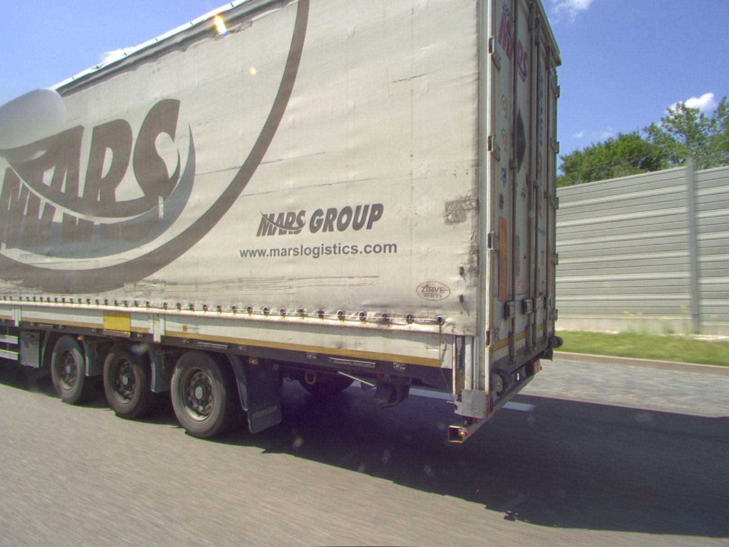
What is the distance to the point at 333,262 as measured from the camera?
3.50 m

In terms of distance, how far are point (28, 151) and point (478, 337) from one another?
669 centimetres

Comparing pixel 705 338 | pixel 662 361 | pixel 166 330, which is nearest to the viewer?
pixel 166 330

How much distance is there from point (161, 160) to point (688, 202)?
11548 mm

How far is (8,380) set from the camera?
23.6ft

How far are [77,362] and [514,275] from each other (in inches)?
221

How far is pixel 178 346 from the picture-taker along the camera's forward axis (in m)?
4.56

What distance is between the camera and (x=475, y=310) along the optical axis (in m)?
2.89

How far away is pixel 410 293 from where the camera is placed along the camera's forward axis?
3.14 metres

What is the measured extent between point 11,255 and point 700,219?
13.7m

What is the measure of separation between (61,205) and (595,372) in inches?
328

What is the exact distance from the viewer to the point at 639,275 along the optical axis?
1141 centimetres

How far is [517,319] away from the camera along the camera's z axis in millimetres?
2734

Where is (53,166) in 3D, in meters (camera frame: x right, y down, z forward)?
(-4.10, -1.35, 5.91)

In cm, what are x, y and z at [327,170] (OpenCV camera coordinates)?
(-29, -78, 355)

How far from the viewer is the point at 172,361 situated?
15.6 ft

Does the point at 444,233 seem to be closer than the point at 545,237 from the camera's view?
No

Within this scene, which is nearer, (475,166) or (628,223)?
(475,166)

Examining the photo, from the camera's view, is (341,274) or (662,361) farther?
(662,361)

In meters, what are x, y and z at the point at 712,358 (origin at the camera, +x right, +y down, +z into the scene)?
(6.03, 1.42, 7.71)

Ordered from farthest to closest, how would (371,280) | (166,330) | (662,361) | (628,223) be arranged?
(628,223), (662,361), (166,330), (371,280)

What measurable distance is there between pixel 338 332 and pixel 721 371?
6849mm

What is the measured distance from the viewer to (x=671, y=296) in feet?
36.0
